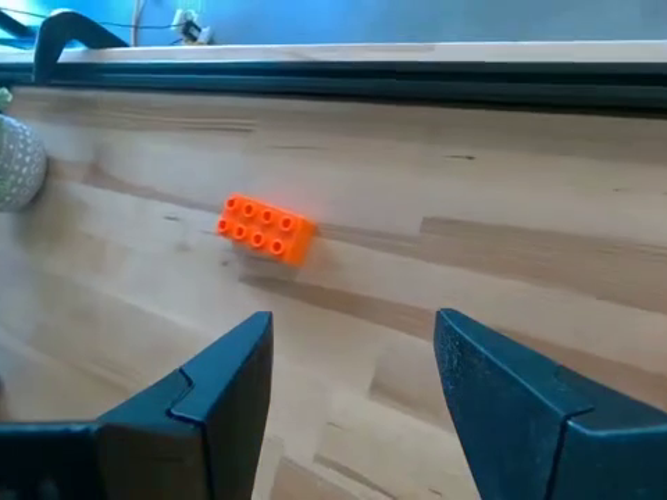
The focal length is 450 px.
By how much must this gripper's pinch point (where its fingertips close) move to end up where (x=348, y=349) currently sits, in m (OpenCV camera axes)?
(0.003, 0.043, 0.170)

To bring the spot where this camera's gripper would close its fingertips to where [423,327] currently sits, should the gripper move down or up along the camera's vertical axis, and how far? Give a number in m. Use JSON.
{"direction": "down", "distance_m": 0.026}

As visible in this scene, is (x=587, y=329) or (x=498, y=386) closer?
(x=498, y=386)

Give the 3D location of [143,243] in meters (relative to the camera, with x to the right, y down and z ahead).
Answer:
(-0.158, -0.005, 0.370)

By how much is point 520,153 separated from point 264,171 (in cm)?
17.3

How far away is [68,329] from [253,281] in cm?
19.7

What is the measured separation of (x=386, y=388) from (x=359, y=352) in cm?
2.7

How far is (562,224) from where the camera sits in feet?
0.805

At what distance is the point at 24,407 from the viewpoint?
39.1 cm

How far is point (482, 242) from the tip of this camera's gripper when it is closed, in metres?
0.171

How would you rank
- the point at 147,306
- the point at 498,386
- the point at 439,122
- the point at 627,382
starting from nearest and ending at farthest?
1. the point at 498,386
2. the point at 627,382
3. the point at 439,122
4. the point at 147,306

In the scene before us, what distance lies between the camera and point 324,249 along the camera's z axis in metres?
0.300

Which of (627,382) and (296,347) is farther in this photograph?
(296,347)

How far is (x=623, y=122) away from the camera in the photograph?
0.797 ft

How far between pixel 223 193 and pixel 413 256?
0.517ft

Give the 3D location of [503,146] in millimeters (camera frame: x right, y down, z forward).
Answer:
(99, -60, 266)

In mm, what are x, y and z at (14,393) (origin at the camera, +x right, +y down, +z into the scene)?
(-294, 133, 400)

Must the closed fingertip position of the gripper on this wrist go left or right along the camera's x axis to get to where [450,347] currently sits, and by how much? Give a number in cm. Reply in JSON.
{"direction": "right", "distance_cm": 1.8}

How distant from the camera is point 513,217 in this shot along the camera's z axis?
0.256m

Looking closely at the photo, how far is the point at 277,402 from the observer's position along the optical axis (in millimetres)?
291

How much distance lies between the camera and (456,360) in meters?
0.093

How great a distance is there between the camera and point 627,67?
231 millimetres

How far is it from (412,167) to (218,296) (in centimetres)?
16.4

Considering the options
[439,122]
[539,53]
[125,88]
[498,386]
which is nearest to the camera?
[498,386]

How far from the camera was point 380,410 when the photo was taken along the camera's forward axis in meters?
0.264

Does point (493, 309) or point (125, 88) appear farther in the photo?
point (125, 88)

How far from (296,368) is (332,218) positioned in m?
0.101
